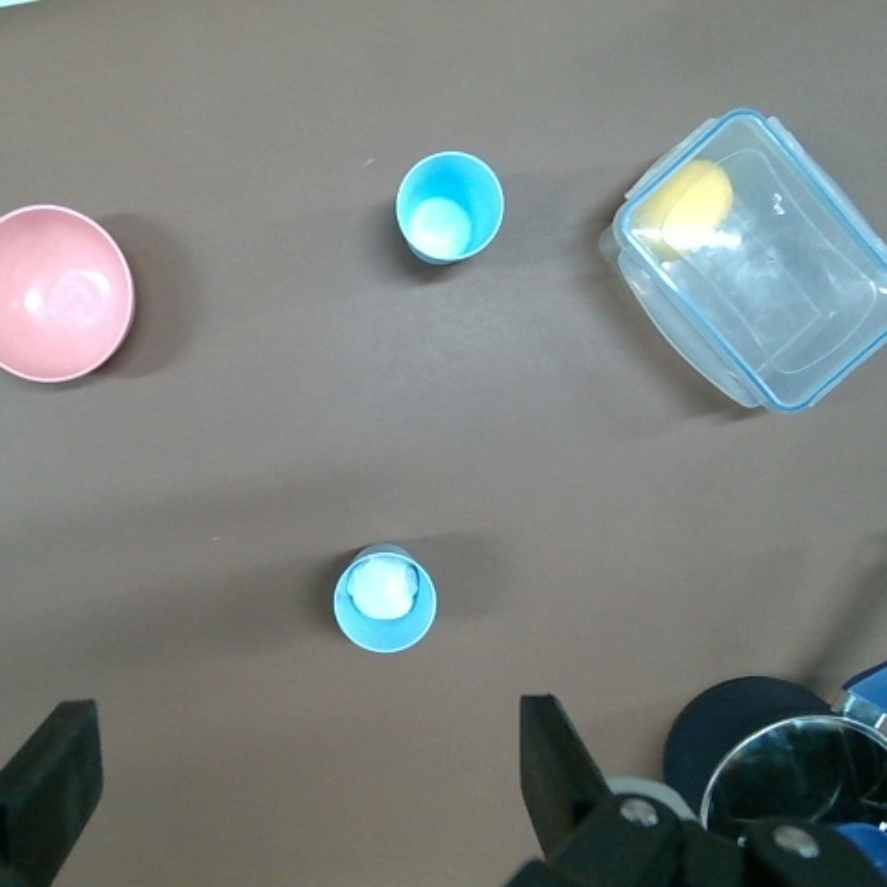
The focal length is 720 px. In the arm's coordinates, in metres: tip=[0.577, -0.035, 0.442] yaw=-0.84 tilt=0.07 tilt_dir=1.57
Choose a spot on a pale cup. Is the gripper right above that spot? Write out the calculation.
Pale cup: pixel (385, 597)
Spot straight below the gripper: (367, 479)
Offset right in the image ≈ 0.014 m
Offset up in the image ≈ -0.093 m
Image right, in the arm's axes = (cos(yaw), sin(yaw)) = (cos(-0.84), sin(-0.84)) = (0.667, -0.745)
Image up, in the arm's axes = (-sin(yaw), cos(yaw)) = (0.745, 0.667)
Move = offset right · image right + offset up · image up = 0.014 · (0.667, -0.745) + (-0.093) · (0.745, 0.667) = (-0.060, -0.072) m
Target = tip + move = (0.577, -0.035) + (-0.060, -0.072) = (0.517, -0.107) m
Length of the move = √((-0.060)² + (-0.072)²) = 0.094 m
Lined up (within 0.02 m)? 0.094 ≥ 0.02, so no
